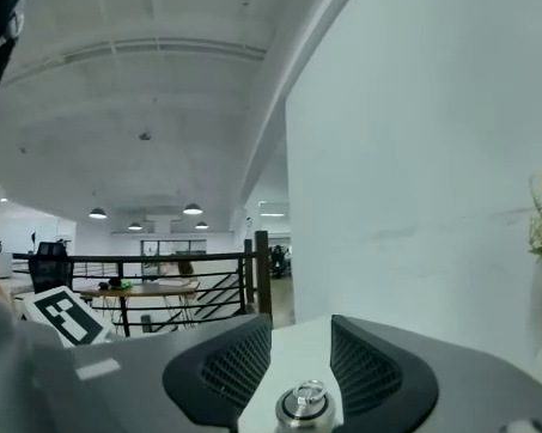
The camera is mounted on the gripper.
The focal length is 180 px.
pixel x=187, y=124 camera distance:
3264 millimeters.
pixel x=377, y=136 camera distance:
447 millimeters.
pixel x=389, y=85 camera distance:
386 millimeters.
